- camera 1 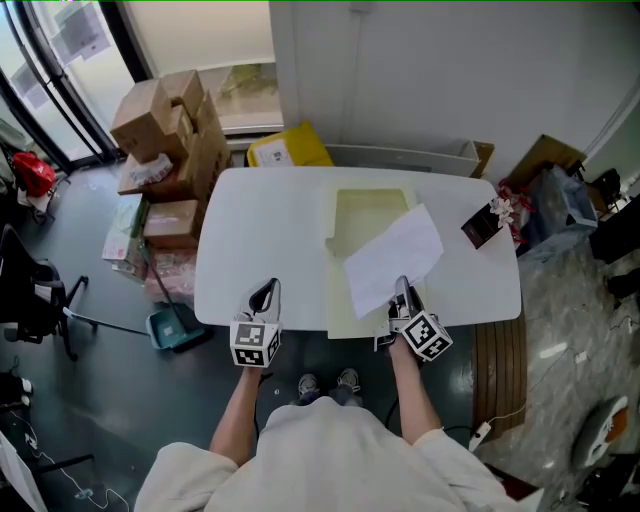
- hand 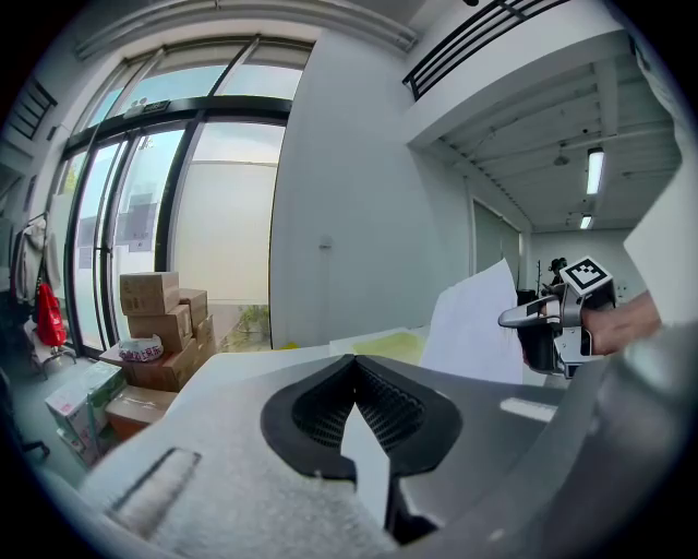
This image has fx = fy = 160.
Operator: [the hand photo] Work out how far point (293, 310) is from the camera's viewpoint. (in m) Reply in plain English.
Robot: It's about 1.07 m away.
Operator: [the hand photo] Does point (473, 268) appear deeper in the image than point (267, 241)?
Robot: yes
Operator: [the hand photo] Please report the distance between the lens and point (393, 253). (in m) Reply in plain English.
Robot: Approximately 1.38 m.
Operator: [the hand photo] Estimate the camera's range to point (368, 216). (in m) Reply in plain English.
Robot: Approximately 1.26 m.
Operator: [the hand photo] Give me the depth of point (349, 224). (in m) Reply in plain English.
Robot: The camera is 1.20 m from point (349, 224).
